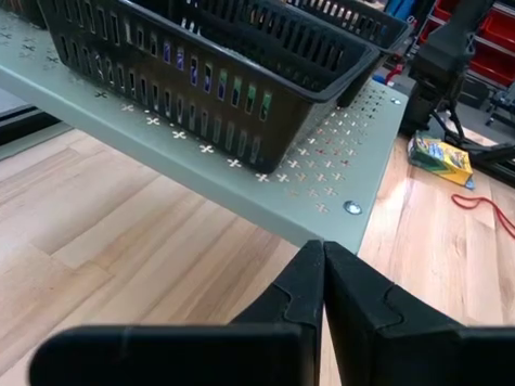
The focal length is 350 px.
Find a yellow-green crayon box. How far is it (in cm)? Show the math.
Position in the image: (435, 156)
Opposite edges: (409, 144), (472, 172)
Apparent size = √((472 - 409)² + (172 - 144)²) = 69 px
Real size ≈ 10.7 cm
Distance from the camera = focal length × real size / apparent size = 350 × 10.7 / 69 = 54.3 cm
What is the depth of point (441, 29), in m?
0.549
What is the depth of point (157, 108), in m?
0.176
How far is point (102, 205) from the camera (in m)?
0.321
